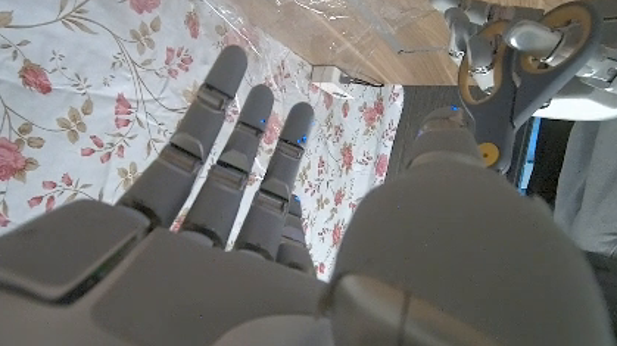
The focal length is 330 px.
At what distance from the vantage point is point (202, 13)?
631 millimetres

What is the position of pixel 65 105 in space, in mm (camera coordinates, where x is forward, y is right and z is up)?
(486, -386, 99)

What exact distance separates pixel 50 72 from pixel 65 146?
0.105 meters

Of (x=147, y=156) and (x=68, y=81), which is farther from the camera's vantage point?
(x=147, y=156)

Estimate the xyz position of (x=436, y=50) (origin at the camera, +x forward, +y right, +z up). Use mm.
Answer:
(684, 254, 227)

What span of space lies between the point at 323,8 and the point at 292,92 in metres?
0.296

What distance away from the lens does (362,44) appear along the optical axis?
0.729m

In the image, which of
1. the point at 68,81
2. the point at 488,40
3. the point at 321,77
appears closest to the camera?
the point at 488,40

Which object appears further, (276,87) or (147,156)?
(276,87)

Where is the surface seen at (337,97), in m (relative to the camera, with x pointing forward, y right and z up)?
(1.041, 0.088, 0.218)

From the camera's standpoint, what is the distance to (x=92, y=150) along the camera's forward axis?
52.6 centimetres

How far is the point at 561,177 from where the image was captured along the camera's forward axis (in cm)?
128.6

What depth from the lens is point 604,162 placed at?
1195 mm

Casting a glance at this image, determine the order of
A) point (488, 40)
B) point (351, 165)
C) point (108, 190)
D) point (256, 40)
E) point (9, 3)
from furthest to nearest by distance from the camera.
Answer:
1. point (351, 165)
2. point (256, 40)
3. point (108, 190)
4. point (9, 3)
5. point (488, 40)

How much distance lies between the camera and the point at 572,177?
1.266 meters

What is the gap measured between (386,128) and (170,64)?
0.841 metres

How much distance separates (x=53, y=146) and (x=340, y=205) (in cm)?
83.4

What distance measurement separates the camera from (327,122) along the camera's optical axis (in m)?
1.017

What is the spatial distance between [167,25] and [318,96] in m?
0.485

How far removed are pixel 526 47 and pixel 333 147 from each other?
837mm

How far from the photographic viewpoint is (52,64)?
463 millimetres

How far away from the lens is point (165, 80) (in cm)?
59.5
